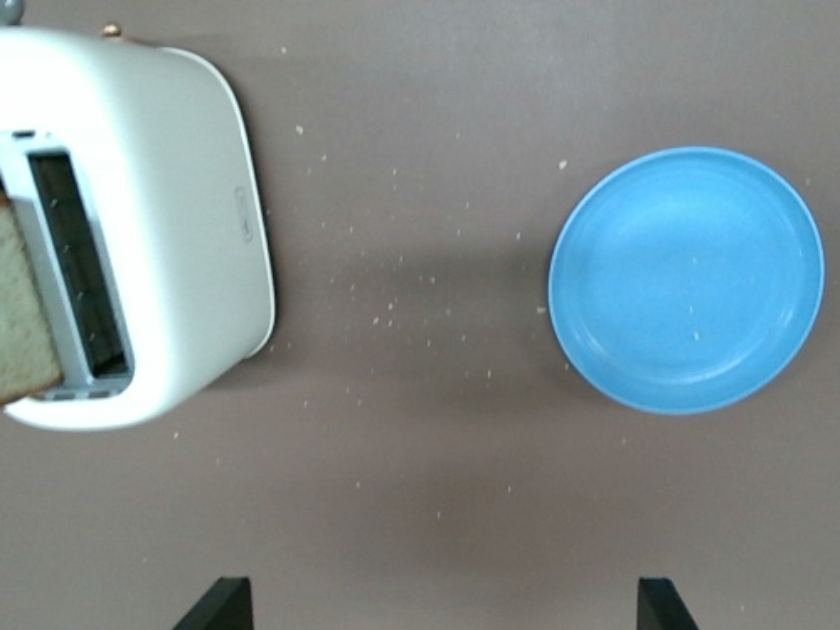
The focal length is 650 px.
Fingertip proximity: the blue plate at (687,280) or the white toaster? The white toaster.
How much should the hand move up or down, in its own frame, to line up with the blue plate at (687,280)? 81 mm up.
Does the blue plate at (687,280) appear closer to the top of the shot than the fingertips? Yes.
